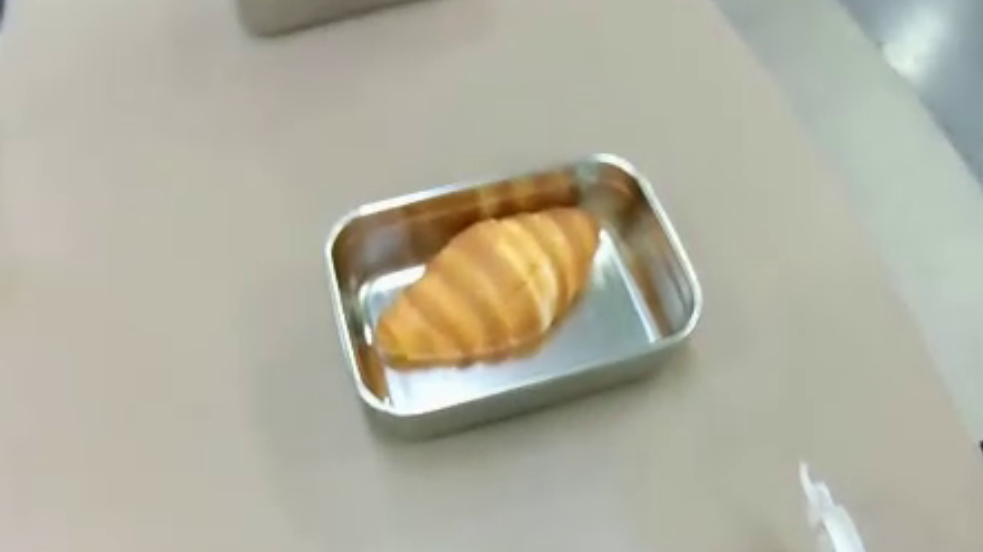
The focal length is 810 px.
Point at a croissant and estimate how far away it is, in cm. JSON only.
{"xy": [510, 274], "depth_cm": 42.8}
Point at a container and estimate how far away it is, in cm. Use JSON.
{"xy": [639, 310], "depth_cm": 46.4}
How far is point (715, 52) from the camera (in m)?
0.56
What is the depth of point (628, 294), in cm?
46.8
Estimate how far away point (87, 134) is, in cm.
55.2
